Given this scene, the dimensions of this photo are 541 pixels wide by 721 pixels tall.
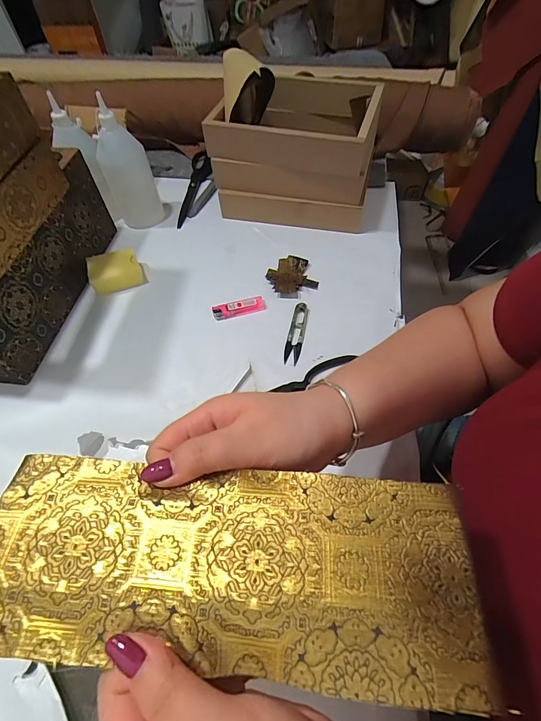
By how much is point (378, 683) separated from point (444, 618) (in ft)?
0.131

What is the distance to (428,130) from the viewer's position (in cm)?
68.8

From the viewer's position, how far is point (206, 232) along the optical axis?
2.055 feet

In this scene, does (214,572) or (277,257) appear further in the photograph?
(277,257)

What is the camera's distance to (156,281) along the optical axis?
22.68 inches

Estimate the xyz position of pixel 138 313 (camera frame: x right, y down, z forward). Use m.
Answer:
(-0.198, -0.070, 0.539)

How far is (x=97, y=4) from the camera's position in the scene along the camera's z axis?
5.847 ft

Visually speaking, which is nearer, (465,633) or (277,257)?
(465,633)

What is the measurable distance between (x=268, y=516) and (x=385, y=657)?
0.078 meters

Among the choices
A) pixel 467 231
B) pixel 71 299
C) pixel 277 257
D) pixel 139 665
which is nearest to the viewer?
pixel 139 665

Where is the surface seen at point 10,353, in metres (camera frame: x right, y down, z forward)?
(-0.320, -0.008, 0.443)

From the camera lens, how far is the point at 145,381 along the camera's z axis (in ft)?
1.557

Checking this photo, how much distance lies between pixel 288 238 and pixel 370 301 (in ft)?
0.618

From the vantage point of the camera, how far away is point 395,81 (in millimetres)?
657

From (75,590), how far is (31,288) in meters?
0.416

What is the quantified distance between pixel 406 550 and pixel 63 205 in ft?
1.913

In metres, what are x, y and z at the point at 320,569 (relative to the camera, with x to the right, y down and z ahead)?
(0.024, 0.103, 0.177)

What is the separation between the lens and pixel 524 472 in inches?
8.86

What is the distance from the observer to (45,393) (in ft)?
1.526

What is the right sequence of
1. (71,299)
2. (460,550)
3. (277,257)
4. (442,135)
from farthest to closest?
(442,135), (277,257), (71,299), (460,550)

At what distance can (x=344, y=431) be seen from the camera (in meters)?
0.242

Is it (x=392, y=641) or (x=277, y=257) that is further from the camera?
(x=277, y=257)

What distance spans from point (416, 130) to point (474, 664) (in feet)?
2.647
